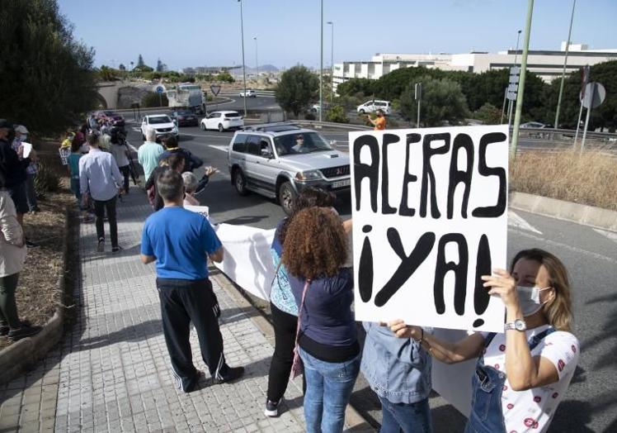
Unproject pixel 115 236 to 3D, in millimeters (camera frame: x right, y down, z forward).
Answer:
(-3381, 355, 7832)

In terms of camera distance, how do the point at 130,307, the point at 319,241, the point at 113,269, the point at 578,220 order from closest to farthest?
the point at 319,241
the point at 130,307
the point at 113,269
the point at 578,220

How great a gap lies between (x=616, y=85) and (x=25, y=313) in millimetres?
68816

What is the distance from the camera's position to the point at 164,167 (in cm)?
552

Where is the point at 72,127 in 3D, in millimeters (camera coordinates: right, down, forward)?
(-10338, -3879, 19516)

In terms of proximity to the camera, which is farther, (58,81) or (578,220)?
(58,81)

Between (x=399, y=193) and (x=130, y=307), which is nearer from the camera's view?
(x=399, y=193)

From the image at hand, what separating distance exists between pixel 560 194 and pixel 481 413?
31.2 ft

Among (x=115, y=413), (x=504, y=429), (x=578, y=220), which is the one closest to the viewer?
(x=504, y=429)

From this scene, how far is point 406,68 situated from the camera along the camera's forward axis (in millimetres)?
79312

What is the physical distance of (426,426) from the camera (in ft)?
7.93

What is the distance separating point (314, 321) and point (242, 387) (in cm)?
176

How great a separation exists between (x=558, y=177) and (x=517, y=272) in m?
9.83

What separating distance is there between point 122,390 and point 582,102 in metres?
12.9

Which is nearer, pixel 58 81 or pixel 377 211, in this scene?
pixel 377 211

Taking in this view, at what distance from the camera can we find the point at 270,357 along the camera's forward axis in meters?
4.48

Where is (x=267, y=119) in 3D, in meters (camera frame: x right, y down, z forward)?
(-3.39, -8.04, 37.00)

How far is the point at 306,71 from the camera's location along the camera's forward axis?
145ft

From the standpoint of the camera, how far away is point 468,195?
196 centimetres

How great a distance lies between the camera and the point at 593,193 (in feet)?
31.8

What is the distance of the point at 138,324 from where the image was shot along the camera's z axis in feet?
17.4

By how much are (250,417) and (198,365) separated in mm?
986

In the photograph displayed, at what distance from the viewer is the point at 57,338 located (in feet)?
16.1
